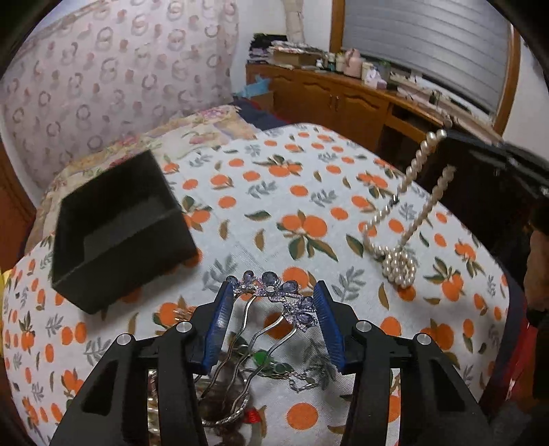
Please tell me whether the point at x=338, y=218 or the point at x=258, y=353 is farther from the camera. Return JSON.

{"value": "point at x=338, y=218"}

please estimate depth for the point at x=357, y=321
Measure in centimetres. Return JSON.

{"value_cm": 8.1}

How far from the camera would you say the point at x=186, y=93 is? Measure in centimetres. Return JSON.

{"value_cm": 152.4}

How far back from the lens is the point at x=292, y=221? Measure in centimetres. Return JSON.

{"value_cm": 20.8}

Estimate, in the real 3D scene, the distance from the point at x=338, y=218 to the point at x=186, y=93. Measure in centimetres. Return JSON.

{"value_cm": 203.7}

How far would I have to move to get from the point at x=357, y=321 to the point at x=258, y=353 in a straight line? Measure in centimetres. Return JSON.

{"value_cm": 8.2}

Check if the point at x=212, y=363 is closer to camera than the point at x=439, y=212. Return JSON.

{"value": true}

